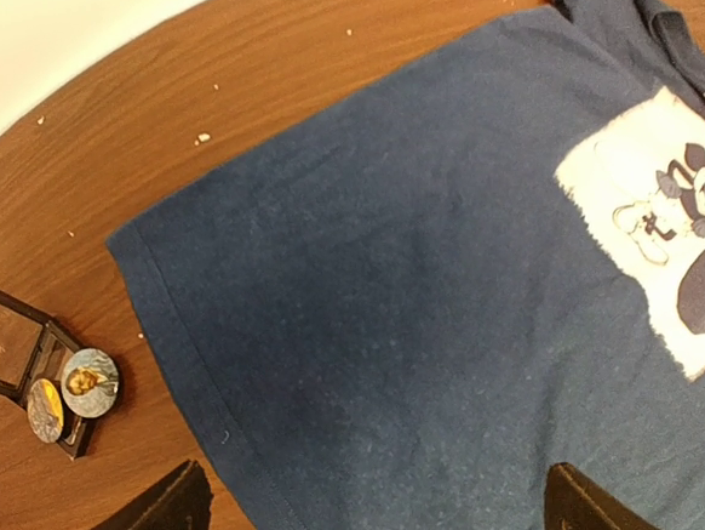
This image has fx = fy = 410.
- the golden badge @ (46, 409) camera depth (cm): 21
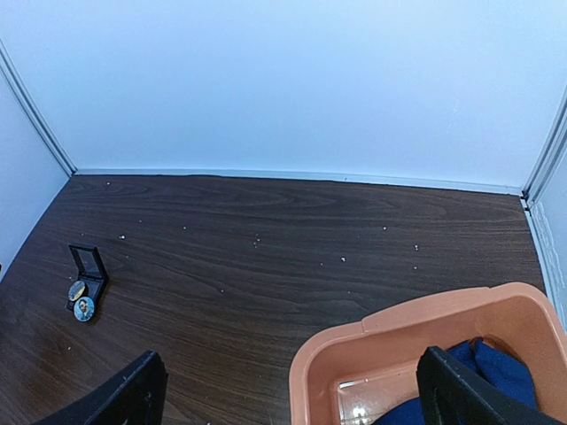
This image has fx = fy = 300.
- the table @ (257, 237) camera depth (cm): 48
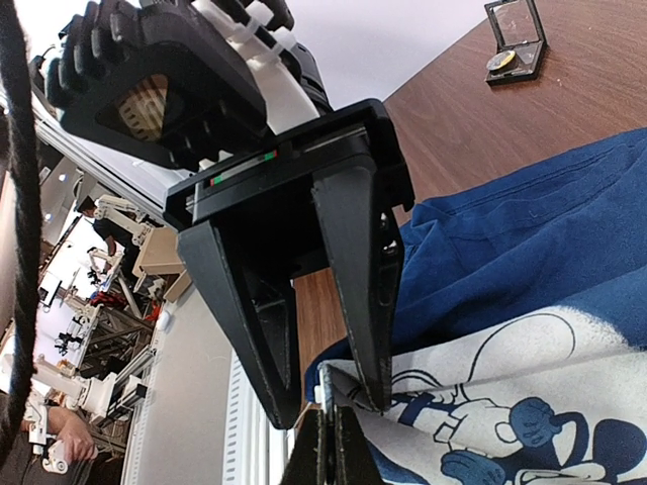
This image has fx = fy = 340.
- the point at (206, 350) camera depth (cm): 54
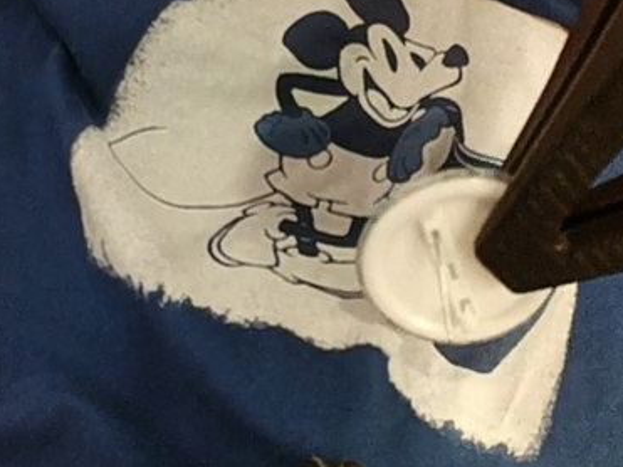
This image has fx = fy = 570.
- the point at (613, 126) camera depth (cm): 8
